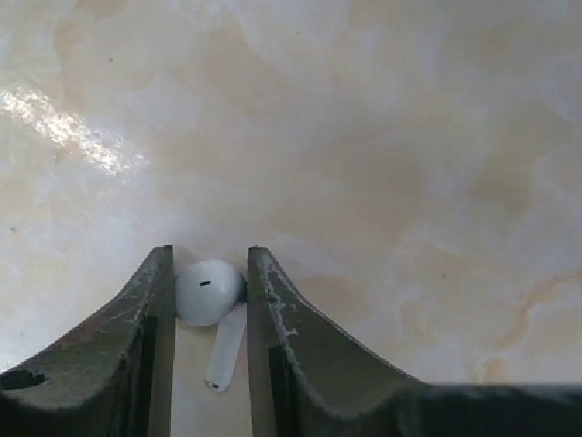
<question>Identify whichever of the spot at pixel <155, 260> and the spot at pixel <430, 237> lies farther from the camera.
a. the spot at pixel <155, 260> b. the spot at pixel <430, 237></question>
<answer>b.</answer>
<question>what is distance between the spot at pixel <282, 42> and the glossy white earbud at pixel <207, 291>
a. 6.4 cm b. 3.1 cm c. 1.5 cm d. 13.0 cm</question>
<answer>a.</answer>
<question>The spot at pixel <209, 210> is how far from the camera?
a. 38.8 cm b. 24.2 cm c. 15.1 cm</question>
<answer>c.</answer>
